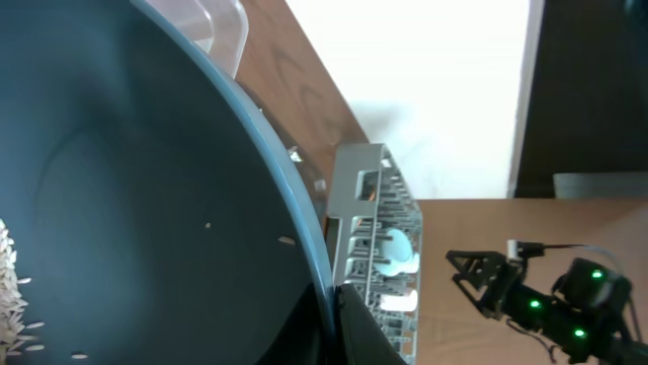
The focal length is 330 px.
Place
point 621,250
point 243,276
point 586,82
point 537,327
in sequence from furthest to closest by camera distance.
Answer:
1. point 621,250
2. point 586,82
3. point 537,327
4. point 243,276

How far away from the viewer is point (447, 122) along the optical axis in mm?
768

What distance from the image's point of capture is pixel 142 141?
0.134 m

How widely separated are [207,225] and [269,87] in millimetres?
392

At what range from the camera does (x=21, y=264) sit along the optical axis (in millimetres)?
153

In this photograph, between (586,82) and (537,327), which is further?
(586,82)

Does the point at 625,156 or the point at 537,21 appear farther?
the point at 625,156

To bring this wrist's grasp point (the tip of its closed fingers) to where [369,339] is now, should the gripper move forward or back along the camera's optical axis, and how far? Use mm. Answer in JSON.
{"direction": "back", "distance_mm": 32}

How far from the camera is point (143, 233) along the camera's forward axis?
0.145 m

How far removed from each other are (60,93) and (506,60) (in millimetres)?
649

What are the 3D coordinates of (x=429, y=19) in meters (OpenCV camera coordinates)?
(0.167, -0.262, 0.525)

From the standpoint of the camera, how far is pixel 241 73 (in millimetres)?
430

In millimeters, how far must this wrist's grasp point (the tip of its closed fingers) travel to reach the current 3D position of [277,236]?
30

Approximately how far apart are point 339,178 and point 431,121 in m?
0.282

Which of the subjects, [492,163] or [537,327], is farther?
[492,163]

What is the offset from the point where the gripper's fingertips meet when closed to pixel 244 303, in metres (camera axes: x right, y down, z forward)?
(-0.031, 0.014, 0.035)

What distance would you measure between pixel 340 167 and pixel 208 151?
1.859ft

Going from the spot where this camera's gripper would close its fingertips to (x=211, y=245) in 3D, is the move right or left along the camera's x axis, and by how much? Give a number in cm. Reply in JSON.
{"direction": "left", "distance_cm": 4.6}

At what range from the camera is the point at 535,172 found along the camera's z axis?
45.37 inches

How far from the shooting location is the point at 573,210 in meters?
1.065

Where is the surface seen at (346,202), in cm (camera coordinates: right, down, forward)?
(4.1, 3.7, 64.1)

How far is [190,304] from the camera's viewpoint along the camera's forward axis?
142 millimetres

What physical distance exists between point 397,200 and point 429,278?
443 millimetres

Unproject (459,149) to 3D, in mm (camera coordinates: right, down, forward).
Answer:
(354, -90, 872)

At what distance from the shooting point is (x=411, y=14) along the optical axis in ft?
1.711

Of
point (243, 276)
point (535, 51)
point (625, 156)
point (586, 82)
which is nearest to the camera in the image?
point (243, 276)

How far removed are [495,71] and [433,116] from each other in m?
0.169
